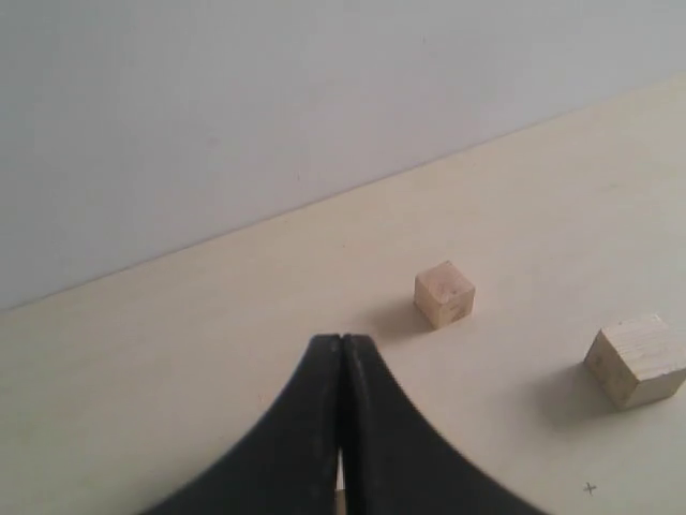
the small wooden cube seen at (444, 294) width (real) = 5.3 centimeters
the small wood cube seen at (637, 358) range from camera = 40.1 centimeters
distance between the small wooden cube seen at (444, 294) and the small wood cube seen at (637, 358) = 15.2 centimeters
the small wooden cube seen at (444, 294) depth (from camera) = 46.4 centimeters
